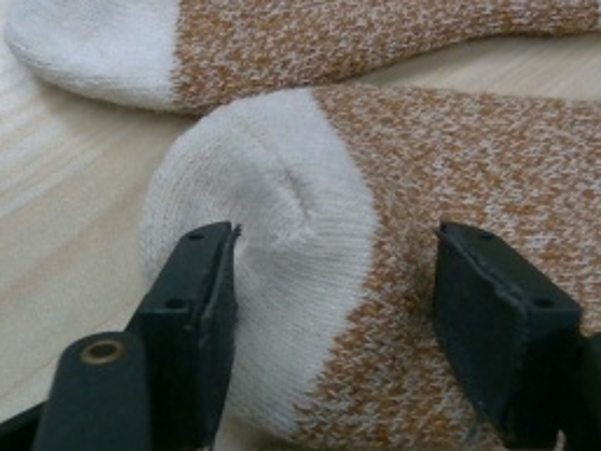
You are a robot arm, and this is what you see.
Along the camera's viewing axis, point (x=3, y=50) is 0.152 m out.
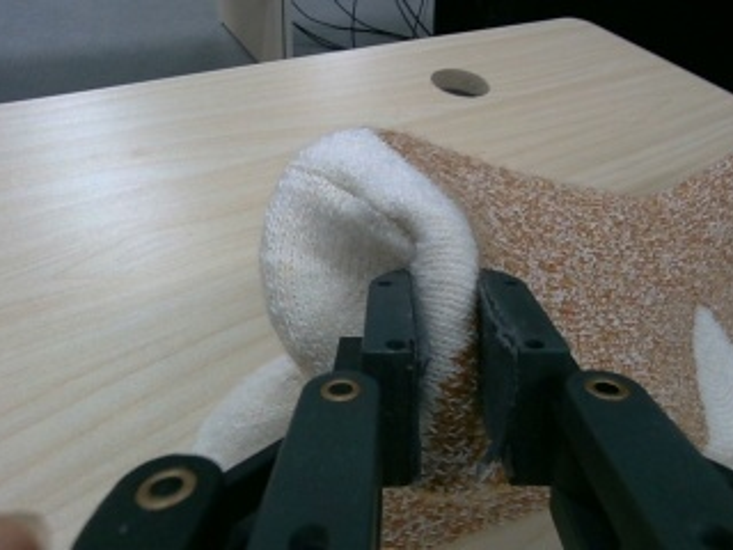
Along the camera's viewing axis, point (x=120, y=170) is 0.288 m out.
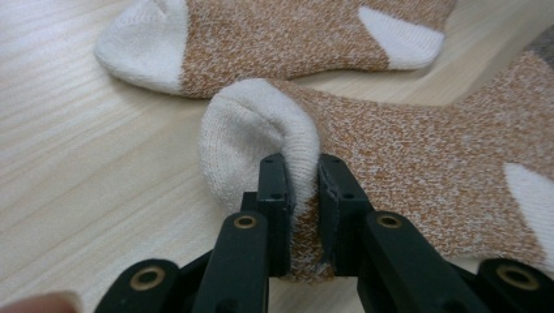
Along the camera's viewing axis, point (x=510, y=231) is 0.113 m out.
